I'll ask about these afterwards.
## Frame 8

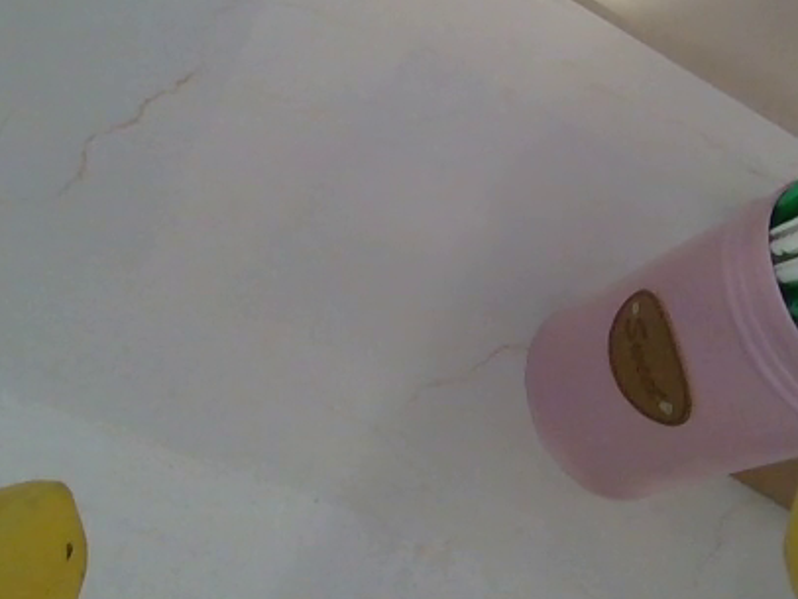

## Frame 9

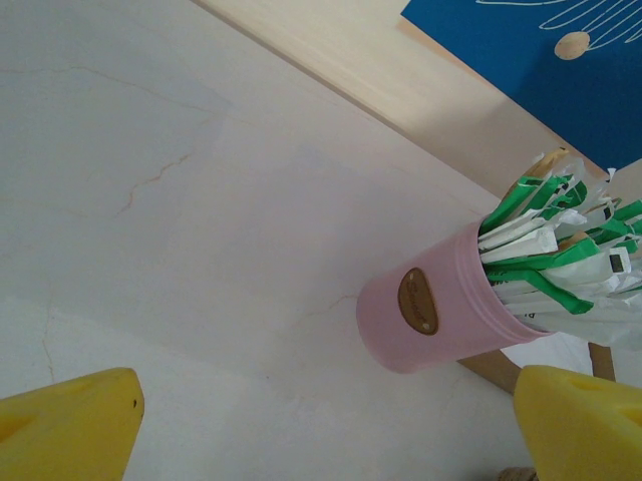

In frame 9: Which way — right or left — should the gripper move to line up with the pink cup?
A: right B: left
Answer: A
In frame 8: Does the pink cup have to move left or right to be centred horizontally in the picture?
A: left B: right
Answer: A
